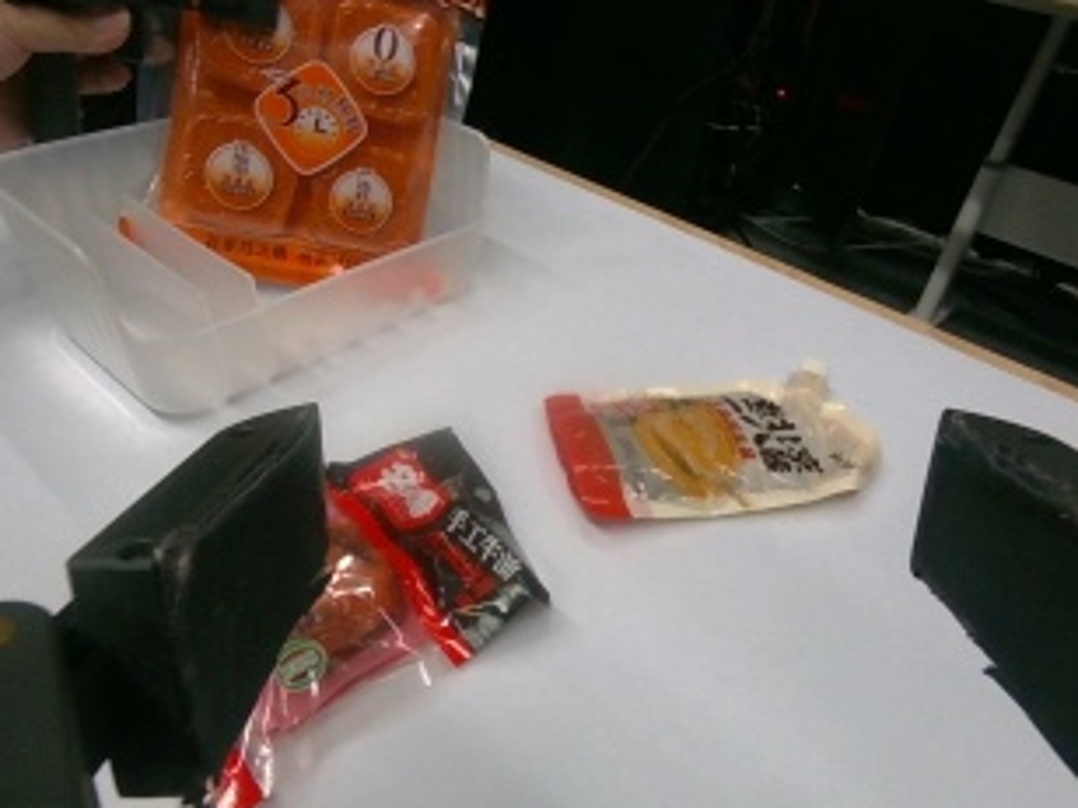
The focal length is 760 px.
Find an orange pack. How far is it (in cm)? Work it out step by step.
Position in the image: (306, 103)
Endpoints: (172, 114), (433, 149)
Size in pixels = sqrt((433 - 172)**2 + (149 - 114)**2) = 263 px
True size ~ 14.4 cm
Depth = focal length * true size / size in pixels = 760 * 14.4 / 263 = 41.6 cm
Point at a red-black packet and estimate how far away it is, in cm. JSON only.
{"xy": [414, 494], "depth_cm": 32.9}
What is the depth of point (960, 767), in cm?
26.7
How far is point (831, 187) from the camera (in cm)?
186.9
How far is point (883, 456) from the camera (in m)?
0.398
